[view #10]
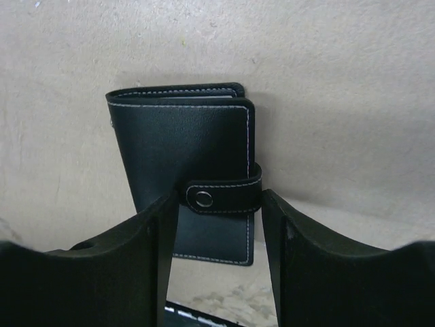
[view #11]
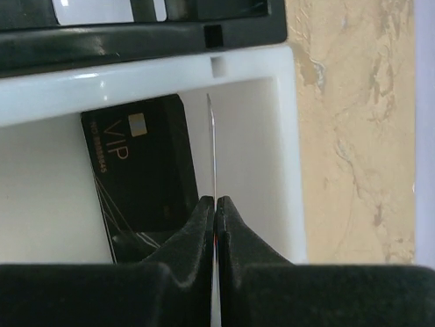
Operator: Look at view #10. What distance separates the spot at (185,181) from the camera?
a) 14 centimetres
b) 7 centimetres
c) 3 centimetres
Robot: a
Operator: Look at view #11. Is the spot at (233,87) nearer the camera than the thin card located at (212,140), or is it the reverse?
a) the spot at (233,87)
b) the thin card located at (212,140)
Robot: a
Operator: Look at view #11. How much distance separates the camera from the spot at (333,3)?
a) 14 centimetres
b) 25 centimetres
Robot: b
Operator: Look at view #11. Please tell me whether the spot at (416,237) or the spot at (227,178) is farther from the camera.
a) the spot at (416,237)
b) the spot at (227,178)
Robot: a
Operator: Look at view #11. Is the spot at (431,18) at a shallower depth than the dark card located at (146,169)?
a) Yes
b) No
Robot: b
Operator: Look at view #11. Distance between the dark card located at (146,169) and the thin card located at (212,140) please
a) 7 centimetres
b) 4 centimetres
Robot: b
